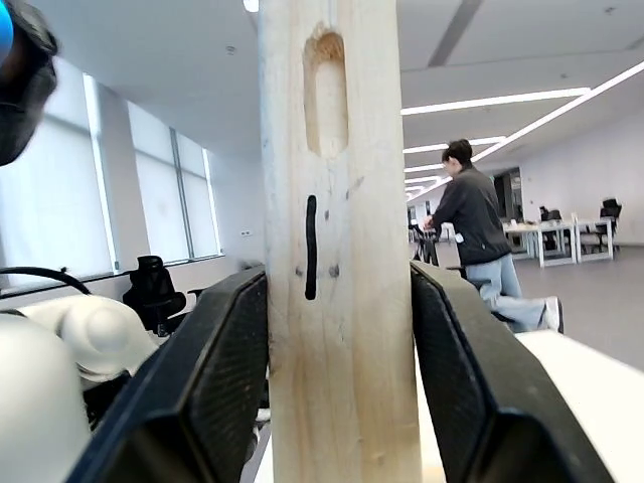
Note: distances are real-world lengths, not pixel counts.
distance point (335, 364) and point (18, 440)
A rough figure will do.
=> Straight line: 8 inches.
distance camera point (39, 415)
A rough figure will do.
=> Its depth is about 7 inches.
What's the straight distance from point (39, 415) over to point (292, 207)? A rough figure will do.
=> About 8 inches apart.
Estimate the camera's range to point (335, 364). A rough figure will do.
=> Maybe 3 inches.
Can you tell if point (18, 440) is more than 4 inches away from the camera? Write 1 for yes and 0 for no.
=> 1
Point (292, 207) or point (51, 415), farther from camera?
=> Point (51, 415), it's more distant.
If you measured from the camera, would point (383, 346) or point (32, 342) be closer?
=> Point (383, 346) is in front.
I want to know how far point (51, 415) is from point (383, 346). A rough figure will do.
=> Just about 9 inches.
